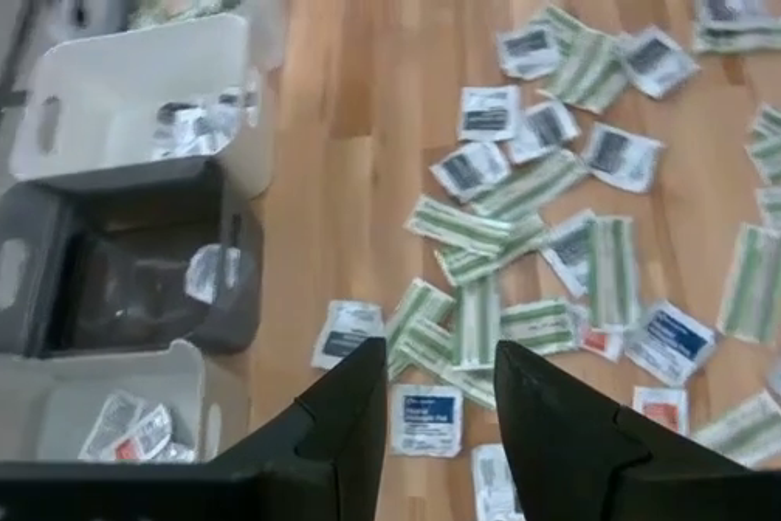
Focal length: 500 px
If I drag the green-and-white bandage packet at pixel (467, 231) straight toward the green-and-white strip packet at pixel (756, 287), which way does it move in the image, right or left?
=> Right
Which direction, left or right from the camera's perspective, does the green-and-white strip packet at pixel (756, 287) travel if someone pushes it directly toward the green-and-white bandage packet at pixel (467, 231)?
=> Left
